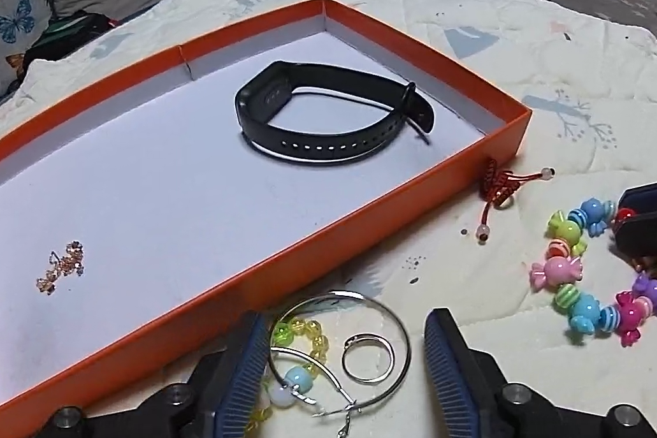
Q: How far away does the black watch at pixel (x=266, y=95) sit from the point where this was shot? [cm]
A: 20cm
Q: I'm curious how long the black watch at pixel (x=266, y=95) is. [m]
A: 0.10m
